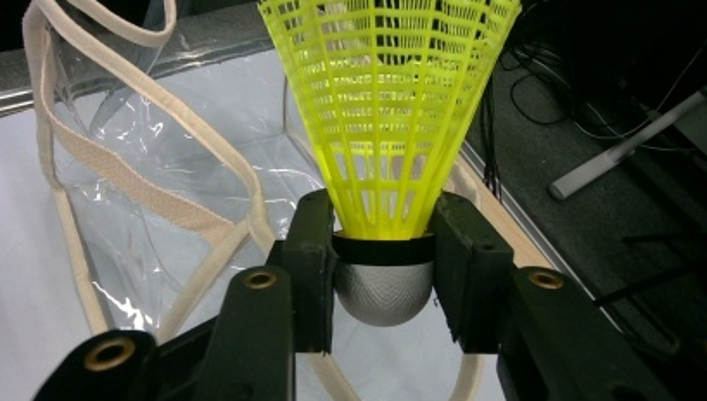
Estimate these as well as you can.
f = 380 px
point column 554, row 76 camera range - 1640mm.
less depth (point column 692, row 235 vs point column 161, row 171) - Point column 161, row 171.
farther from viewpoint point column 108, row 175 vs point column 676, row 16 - Point column 676, row 16.
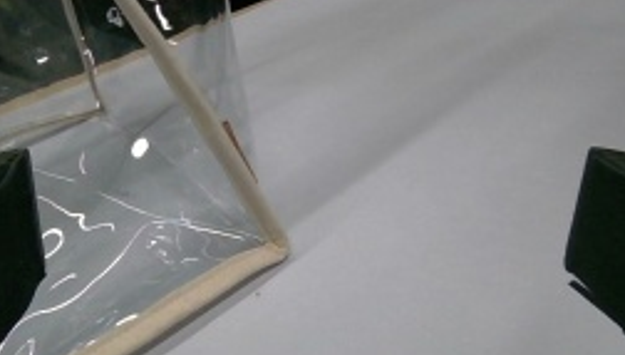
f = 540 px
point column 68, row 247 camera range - 252mm.
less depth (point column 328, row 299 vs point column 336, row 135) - Point column 328, row 299.
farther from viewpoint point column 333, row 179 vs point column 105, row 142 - Point column 105, row 142.
